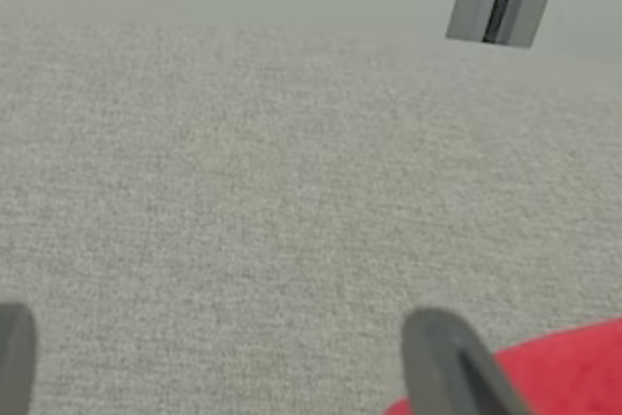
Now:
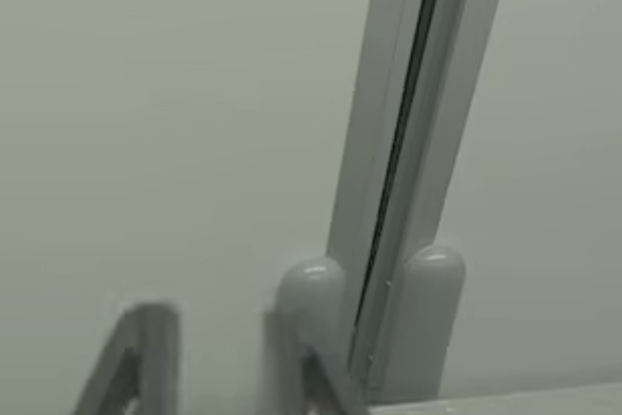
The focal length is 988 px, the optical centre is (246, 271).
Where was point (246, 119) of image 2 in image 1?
out of view
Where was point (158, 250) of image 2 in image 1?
out of view
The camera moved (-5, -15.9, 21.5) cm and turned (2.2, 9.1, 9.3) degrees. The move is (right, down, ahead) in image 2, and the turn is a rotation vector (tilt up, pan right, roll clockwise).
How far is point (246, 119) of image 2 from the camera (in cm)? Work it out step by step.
Match in image 1: out of view, so can't triangulate
Depth: about 49.0 cm
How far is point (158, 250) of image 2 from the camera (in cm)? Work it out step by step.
Match in image 1: out of view, so can't triangulate
Depth: about 51.9 cm
